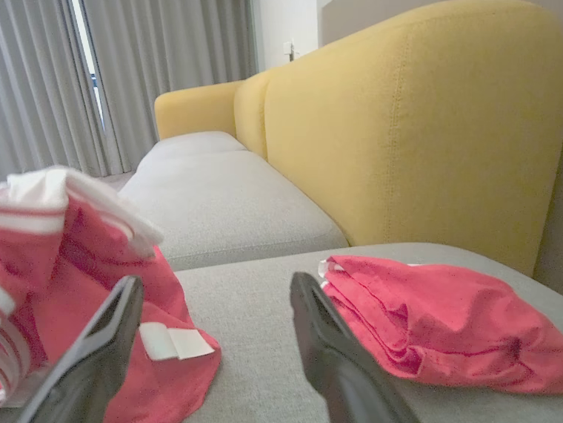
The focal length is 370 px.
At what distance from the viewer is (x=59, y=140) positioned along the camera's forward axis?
3.356m

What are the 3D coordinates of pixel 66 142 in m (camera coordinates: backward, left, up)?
(-3.371, 2.103, 0.703)

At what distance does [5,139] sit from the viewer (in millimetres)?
3224

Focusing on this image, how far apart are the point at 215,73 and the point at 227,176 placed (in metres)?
2.799

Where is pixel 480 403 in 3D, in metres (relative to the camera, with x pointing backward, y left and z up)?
(-0.253, -0.131, -0.127)

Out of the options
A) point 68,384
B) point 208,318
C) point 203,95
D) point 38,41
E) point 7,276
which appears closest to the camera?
point 68,384

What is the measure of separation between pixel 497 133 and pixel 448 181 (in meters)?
0.095

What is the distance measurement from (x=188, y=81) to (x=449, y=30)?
3.264m

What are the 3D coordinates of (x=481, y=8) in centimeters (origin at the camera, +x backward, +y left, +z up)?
(-61.1, -28.3, 28.9)

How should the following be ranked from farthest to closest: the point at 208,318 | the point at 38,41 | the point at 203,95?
the point at 38,41 → the point at 203,95 → the point at 208,318

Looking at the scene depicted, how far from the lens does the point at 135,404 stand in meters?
0.214

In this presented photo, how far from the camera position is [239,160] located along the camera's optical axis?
1.329 metres

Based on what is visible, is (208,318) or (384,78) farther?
(384,78)

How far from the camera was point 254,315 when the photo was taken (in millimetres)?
349

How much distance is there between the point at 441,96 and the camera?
1.969 feet

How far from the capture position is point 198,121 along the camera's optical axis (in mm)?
2749

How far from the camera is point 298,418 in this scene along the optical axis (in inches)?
9.24

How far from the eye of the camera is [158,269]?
0.255 meters

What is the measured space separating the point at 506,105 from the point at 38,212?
2.137 ft

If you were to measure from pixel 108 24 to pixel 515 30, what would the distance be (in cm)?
353.2

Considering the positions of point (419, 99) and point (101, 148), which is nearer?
point (419, 99)

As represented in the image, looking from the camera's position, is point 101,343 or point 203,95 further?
point 203,95

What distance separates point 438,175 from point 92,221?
0.554 metres
